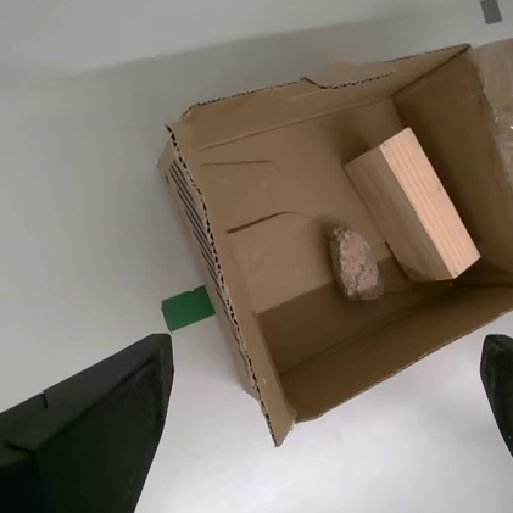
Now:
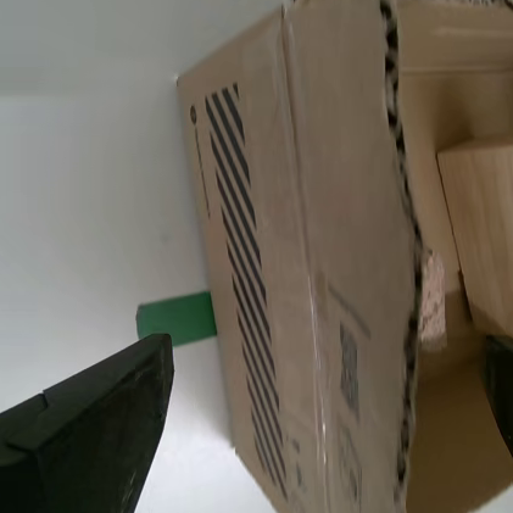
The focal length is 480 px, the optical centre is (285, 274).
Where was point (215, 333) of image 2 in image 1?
[213, 312]
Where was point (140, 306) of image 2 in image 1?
[163, 301]
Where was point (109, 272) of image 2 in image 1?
[139, 283]
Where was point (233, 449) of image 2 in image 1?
[243, 389]
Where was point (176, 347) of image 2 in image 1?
[190, 324]
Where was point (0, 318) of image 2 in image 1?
[82, 320]
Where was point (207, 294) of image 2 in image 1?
[203, 287]
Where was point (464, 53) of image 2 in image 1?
[329, 100]
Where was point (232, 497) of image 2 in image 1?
[250, 425]
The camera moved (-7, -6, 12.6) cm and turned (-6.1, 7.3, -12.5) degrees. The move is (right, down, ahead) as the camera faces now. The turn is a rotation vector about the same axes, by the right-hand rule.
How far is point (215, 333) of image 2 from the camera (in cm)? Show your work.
In image 1: (213, 312)
Lens distortion: small
Corrected for the turn = (213, 312) rotated by (6.1, -7.3, 12.5) degrees = (148, 238)
Parallax in y = 238 - 333 = -95 px
Pixels from centre = 238 - 274 = -36 px
Depth = (focal length * move down - pixels from centre * move ahead) / parallax = (480 * (-6) - (-36) * 12.6) / (-95) = (-2880 - (-453.6)) / (-95) = -2426.4 / (-95) = 25.5 cm
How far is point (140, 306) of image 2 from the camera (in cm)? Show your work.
In image 1: (163, 301)
Lens distortion: small
Corrected for the turn = (163, 301) rotated by (6.1, -7.3, 12.5) degrees = (98, 215)
Parallax in y = 215 - 306 = -91 px
Pixels from centre = 215 - 274 = -59 px
Depth = (focal length * move down - pixels from centre * move ahead) / parallax = (480 * (-6) - (-59) * 12.6) / (-91) = (-2880 - (-743.4)) / (-91) = -2136.6 / (-91) = 23.5 cm
